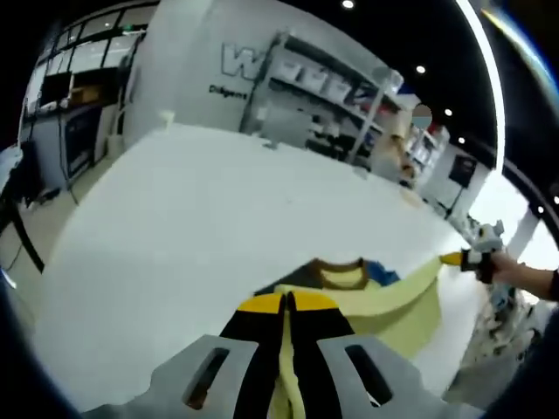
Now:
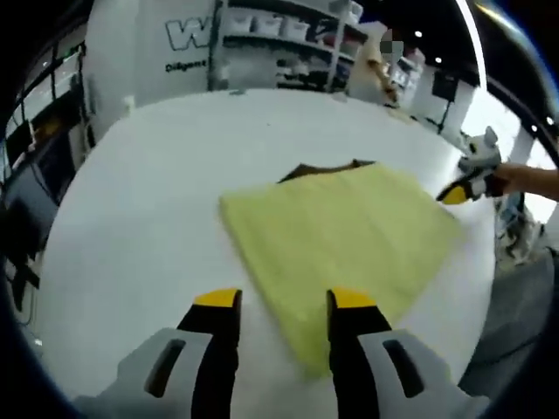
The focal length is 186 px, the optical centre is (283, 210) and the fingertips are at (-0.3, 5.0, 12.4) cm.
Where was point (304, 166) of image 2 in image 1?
[318, 260]
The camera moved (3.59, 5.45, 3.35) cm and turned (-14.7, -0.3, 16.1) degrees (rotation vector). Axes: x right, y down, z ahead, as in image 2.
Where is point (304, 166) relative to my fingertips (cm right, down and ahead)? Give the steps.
Same point in image 1: (318, 260)
Lens distortion: too large to triangulate
Depth by eye ≈ 27.4 cm
Right of the camera = (x - centre x) * depth / focal length = (304 - 283) * 27.4 / 186 = 3.1 cm
Down from the camera = (y - centre y) * depth / focal length = (166 - 210) * 27.4 / 186 = -6.5 cm
From the fingertips = (right, down, depth) - fingertips = (3.1, -6.5, 27.4) - (-0.3, 5.0, 12.4) = (3.4, -11.5, 15.0) cm
Between the fingers? no
